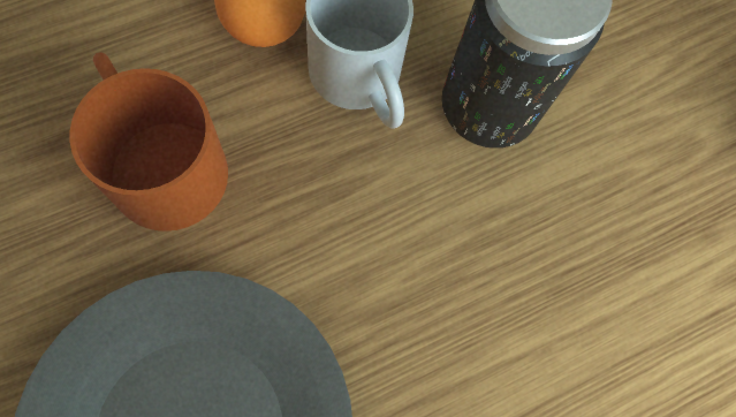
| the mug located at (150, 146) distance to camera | 19 inches |
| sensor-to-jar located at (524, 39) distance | 15 inches |
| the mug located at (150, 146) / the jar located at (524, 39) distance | 11 inches |
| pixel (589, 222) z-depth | 20 inches |
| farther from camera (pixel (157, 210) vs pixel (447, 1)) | pixel (447, 1) |
